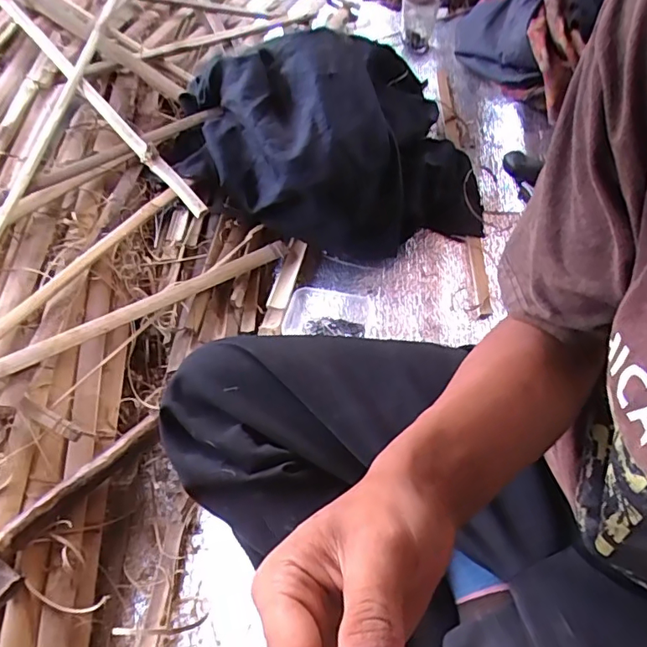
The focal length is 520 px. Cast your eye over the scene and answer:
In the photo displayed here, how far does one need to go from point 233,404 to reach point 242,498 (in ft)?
0.280

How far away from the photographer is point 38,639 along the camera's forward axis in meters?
0.485

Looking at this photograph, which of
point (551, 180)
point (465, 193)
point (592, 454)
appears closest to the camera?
point (551, 180)

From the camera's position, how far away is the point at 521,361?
34.1 centimetres

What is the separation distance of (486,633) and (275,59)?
27.92 inches

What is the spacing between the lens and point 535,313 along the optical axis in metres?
0.362

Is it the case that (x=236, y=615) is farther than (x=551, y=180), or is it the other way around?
(x=236, y=615)

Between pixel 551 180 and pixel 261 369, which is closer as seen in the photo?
pixel 551 180

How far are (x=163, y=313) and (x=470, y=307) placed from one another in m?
0.397

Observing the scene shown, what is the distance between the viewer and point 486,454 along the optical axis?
0.965 feet

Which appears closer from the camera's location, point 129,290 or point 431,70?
point 129,290

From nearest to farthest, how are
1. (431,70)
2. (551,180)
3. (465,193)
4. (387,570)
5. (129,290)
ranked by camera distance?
(387,570) < (551,180) < (129,290) < (465,193) < (431,70)

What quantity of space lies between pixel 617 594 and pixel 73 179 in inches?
28.27

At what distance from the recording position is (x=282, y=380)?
48.4 centimetres

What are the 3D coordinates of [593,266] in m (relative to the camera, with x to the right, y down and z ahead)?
(0.165, -0.035, 0.314)

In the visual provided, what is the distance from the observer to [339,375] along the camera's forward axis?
50.2 cm

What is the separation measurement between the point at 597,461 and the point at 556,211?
0.183 meters

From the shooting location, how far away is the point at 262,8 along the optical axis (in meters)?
0.947

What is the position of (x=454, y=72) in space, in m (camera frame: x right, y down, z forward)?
(0.238, -0.456, 0.935)

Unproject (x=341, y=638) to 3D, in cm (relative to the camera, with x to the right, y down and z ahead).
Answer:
(0.6, 10.4, 17.1)

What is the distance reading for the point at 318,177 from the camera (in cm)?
63.7

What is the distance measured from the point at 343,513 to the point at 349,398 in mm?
270

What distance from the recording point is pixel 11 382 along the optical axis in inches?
21.62
